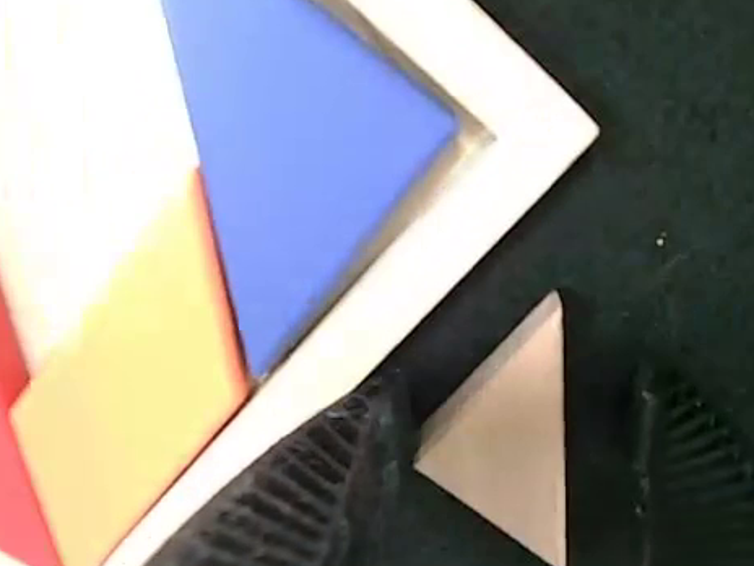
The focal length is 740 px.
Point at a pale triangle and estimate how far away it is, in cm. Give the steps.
Location: (514, 448)
Edges: (421, 433), (565, 430)
Size in pixels = sqrt((565 - 421)**2 + (433 - 430)**2) = 144 px
Actual size ~ 2.4 cm
Distance = focal length * actual size / size in pixels = 740 * 2.4 / 144 = 12.3 cm
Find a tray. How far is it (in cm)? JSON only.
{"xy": [522, 116], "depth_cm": 10.0}
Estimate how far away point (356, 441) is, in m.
0.107
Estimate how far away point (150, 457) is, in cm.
11.7
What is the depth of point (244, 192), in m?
0.103
